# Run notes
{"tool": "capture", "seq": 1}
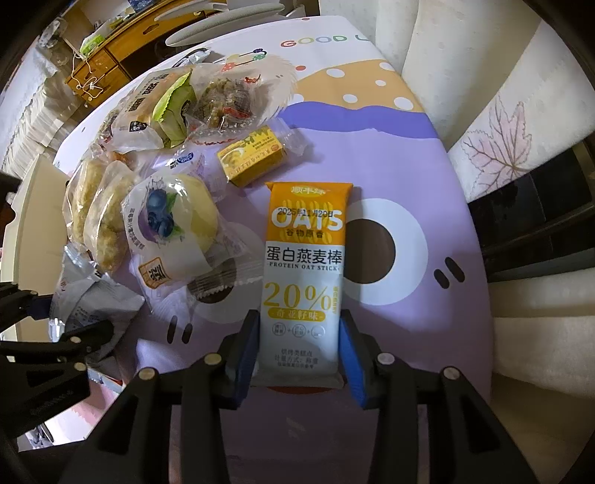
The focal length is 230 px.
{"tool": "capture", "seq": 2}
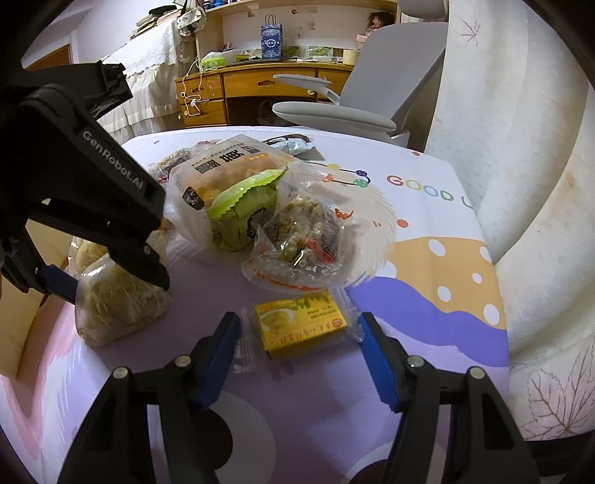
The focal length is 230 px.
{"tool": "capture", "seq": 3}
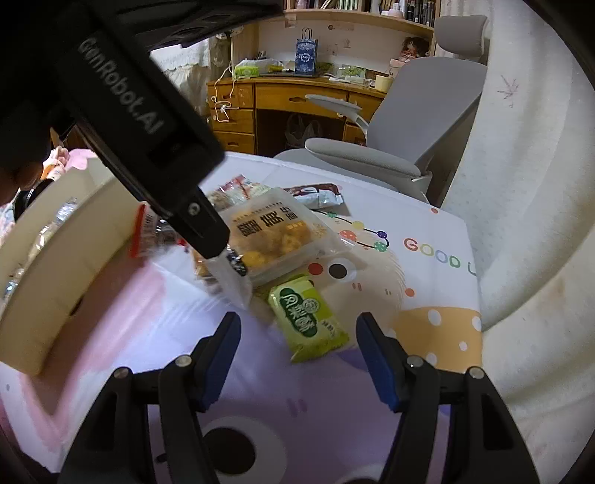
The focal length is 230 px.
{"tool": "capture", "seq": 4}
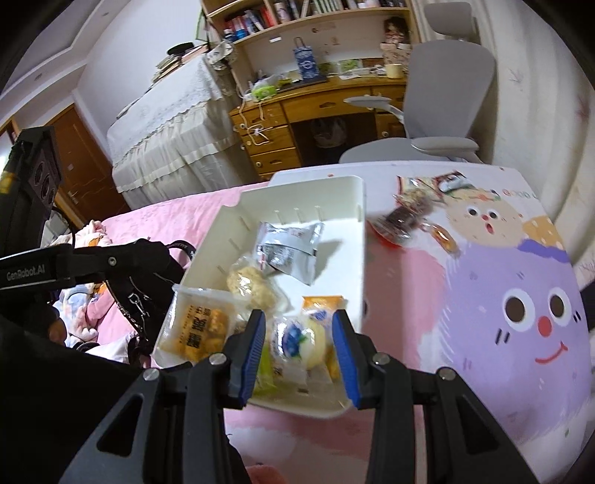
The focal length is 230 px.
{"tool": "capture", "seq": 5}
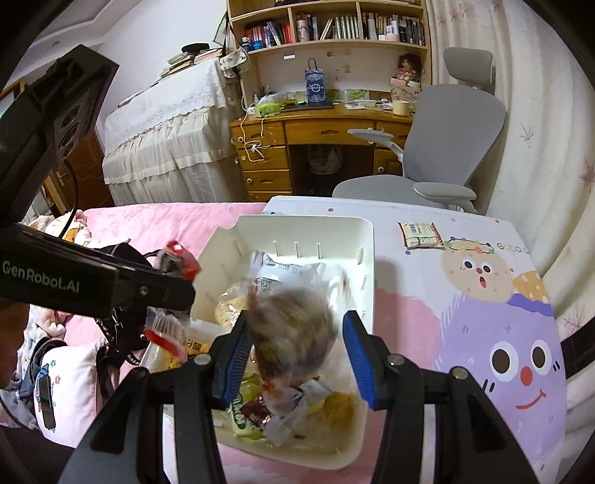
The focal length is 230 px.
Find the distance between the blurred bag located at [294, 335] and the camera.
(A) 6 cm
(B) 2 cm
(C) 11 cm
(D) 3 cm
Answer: C
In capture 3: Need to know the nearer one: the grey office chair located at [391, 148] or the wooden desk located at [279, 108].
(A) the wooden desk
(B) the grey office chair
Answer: B
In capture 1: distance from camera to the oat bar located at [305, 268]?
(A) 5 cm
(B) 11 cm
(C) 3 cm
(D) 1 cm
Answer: B
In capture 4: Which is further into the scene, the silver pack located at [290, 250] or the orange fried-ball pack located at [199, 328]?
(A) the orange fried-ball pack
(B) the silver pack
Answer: B
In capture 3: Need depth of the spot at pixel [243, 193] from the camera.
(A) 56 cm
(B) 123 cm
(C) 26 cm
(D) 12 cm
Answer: C
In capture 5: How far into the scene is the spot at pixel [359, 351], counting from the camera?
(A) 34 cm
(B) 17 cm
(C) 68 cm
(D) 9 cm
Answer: D
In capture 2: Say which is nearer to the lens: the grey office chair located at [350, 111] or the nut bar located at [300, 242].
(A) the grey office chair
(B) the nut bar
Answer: B
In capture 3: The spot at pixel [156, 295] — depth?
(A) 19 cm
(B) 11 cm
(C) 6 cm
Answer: A
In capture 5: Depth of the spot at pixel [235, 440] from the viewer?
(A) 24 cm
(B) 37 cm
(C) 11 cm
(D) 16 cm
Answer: D
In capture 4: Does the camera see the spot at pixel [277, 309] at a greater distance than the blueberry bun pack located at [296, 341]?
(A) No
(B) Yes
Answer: B
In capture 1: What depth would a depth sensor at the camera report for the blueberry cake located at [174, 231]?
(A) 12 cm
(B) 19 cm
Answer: A
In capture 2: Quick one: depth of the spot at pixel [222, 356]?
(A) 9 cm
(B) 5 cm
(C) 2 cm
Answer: A
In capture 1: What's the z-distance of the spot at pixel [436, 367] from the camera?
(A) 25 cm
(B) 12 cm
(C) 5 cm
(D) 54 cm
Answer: B
